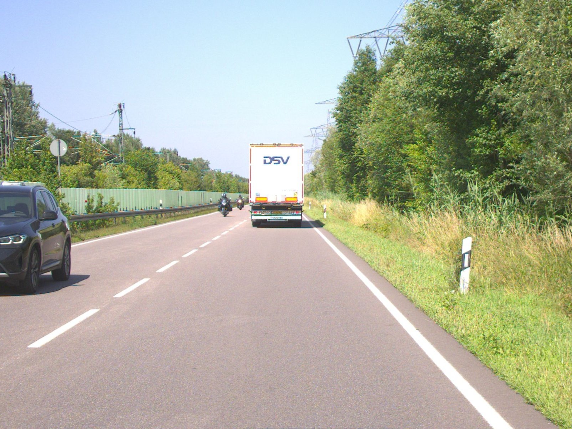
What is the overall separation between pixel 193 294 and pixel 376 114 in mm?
53851

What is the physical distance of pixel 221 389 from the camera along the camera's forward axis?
9.47 meters

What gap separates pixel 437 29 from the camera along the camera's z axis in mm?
35085

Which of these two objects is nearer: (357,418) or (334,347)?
(357,418)

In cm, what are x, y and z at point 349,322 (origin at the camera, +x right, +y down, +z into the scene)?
(75, 128, 1456)

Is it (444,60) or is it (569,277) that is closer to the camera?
(569,277)

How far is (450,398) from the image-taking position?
918 cm

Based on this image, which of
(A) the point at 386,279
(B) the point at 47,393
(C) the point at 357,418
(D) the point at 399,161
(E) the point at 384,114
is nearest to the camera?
(C) the point at 357,418

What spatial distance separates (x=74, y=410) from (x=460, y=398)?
9.42ft

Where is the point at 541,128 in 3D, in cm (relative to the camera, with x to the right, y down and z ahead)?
(670, -224, 3195)

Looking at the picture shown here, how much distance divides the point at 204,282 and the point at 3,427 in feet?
42.6

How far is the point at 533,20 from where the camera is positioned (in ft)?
92.6

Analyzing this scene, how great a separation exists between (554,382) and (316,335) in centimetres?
417

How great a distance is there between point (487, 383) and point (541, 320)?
15.2 ft

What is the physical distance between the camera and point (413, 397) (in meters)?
9.21

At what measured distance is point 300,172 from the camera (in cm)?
5658

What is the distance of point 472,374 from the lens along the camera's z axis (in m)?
10.4

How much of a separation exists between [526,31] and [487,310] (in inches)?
768

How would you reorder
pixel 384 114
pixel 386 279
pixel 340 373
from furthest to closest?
pixel 384 114
pixel 386 279
pixel 340 373

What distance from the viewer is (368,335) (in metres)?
13.3

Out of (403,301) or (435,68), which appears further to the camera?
(435,68)

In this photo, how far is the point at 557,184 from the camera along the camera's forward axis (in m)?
29.8

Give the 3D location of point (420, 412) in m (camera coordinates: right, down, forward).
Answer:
(0.94, 1.38, 8.56)
